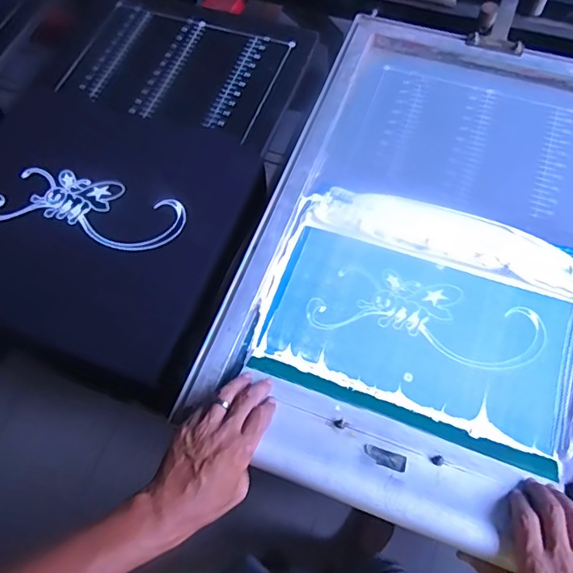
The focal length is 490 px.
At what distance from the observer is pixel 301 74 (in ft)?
2.436

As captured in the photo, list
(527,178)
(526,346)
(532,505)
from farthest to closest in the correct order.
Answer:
(527,178) → (526,346) → (532,505)

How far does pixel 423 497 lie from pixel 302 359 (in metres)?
0.197

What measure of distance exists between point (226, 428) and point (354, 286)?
23.5 centimetres

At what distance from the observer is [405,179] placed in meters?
0.646

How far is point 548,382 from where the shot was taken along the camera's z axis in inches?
21.07

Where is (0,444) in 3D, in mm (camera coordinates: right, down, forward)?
(-811, 450, 1444)

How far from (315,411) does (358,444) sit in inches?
2.15

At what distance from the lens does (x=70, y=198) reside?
2.249 ft

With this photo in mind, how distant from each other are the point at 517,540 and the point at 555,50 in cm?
64.6

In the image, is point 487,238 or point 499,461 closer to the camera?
point 499,461

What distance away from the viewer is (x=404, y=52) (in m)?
0.728

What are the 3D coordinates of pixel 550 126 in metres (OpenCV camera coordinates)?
(0.370, -0.224, 0.658)

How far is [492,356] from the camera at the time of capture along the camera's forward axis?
0.549 meters

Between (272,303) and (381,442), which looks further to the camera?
(272,303)

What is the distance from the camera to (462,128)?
2.194 ft

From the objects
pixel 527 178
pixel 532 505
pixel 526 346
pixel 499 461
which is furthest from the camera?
pixel 527 178

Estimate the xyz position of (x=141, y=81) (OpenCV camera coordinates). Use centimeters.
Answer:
(-22.5, -31.9, 76.5)

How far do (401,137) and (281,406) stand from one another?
0.409 metres

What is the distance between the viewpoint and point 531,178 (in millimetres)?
632

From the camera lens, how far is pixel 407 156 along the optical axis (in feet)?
2.170

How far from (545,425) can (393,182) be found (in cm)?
34.8
